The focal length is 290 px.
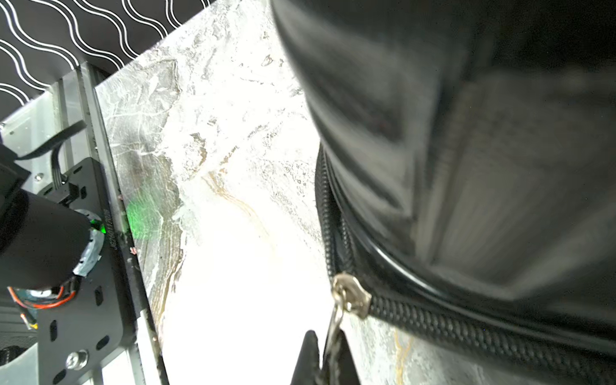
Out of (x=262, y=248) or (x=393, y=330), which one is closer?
(x=393, y=330)

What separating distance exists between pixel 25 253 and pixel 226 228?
12.9cm

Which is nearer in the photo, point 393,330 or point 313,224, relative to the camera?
point 393,330

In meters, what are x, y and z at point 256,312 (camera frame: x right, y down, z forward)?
(-0.035, 0.076, 0.201)

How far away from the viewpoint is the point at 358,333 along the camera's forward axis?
0.174 m

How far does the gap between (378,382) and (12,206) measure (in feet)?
0.834

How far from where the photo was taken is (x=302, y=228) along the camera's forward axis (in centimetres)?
21.5

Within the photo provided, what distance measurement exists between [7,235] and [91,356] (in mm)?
93

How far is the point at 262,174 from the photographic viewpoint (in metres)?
0.247

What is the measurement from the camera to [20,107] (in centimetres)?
42.0

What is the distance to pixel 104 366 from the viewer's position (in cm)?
22.0

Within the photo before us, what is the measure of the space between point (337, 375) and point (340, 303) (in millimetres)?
33

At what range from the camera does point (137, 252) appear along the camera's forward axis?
0.255 meters

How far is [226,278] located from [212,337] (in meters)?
0.037

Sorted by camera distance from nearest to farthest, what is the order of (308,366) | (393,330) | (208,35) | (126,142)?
(308,366), (393,330), (126,142), (208,35)

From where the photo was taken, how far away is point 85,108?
373 mm

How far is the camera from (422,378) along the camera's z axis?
15.5 centimetres

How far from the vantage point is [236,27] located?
1.157 feet

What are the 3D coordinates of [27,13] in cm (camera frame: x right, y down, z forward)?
(-32.9, -19.7, 35.3)

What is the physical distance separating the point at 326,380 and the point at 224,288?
0.159 metres

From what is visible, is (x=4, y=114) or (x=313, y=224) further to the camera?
(x=4, y=114)

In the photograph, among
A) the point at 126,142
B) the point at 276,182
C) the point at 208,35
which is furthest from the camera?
the point at 208,35

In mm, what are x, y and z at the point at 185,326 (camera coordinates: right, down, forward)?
(-86, 89, 214)
